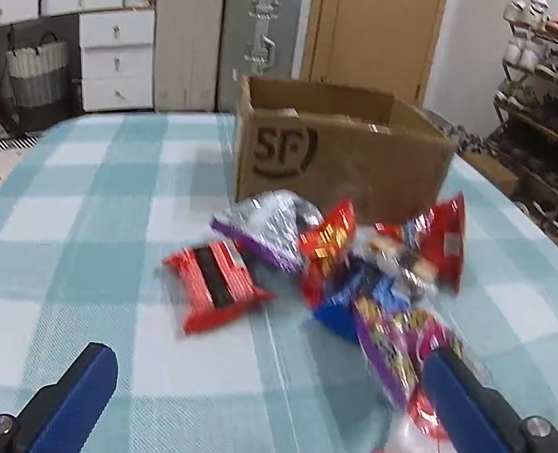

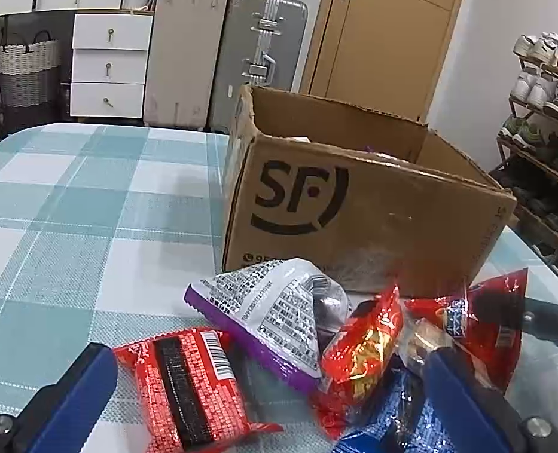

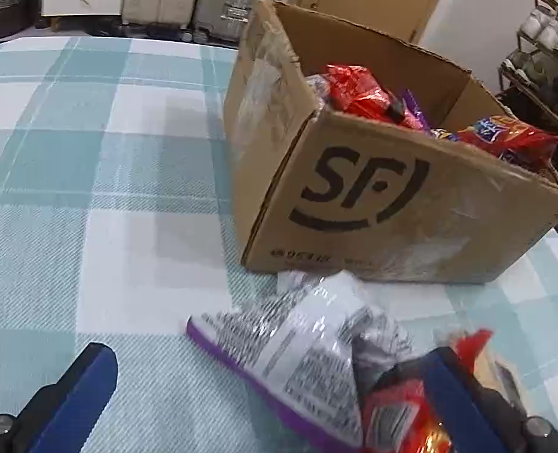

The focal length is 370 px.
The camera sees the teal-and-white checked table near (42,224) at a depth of 0.177 m.
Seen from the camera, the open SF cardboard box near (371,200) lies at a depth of 0.165 m.
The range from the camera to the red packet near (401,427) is 0.115 m.
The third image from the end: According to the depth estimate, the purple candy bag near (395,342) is 0.198 m from the camera.
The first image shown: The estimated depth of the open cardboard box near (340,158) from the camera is 0.336 m.
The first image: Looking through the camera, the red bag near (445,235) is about 0.312 m away.
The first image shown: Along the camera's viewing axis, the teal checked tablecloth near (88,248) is 0.295 m out.
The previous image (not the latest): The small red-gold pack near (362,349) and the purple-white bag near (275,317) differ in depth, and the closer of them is the small red-gold pack.
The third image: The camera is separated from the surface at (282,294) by 0.151 m.
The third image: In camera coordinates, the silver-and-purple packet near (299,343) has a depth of 0.137 m.
